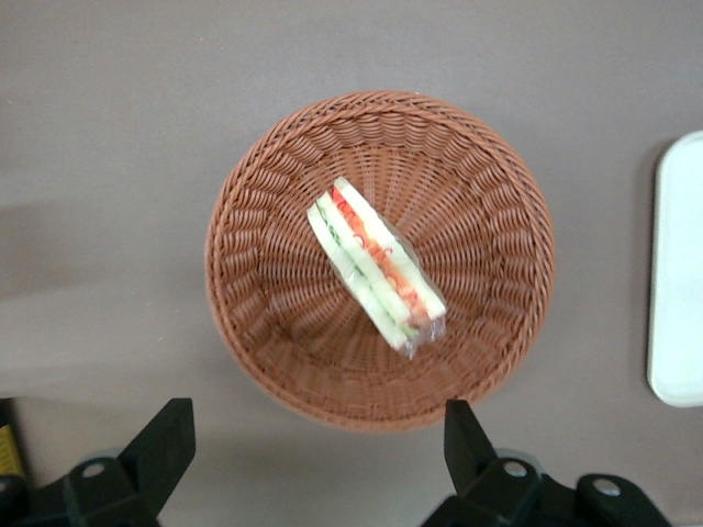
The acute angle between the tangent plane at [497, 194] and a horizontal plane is 65°.
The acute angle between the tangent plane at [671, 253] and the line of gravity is 89°.
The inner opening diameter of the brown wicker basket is 0.27 m.
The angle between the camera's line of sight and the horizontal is 78°.
